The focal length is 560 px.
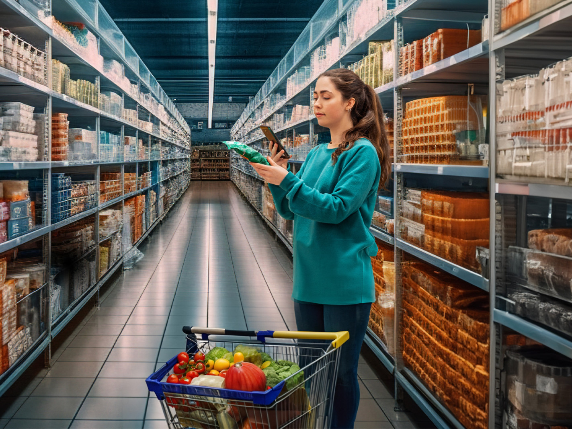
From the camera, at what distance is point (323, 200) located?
1.92 meters

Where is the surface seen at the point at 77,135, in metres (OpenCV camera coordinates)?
(-1.82, -0.69, 4.95)

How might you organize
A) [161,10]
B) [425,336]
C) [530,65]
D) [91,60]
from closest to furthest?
[530,65] → [425,336] → [91,60] → [161,10]

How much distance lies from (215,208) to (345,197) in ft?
49.3

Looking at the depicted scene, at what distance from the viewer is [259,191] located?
44.5ft

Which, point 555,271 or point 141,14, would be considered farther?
point 141,14

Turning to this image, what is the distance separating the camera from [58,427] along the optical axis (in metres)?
3.01

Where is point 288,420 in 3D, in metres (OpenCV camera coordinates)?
(0.01, 0.54, 1.47)

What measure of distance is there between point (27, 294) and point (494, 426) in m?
2.87

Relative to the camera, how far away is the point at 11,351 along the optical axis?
325 centimetres

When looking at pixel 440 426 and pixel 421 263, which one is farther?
pixel 421 263

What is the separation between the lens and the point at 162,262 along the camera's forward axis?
797 centimetres

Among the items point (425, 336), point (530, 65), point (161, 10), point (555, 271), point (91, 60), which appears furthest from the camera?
point (161, 10)

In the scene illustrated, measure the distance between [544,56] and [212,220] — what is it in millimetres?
11588

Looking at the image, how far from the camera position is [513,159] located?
1989mm

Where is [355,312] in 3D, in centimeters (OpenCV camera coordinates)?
(27, 37, 213)

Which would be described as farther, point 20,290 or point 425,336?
point 20,290

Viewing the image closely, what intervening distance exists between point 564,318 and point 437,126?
1365 mm

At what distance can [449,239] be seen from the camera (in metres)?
2.72

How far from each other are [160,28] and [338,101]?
13.7 metres

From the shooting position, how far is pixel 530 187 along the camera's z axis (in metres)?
1.83

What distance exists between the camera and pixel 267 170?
1.94 m

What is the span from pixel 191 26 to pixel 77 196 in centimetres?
1052
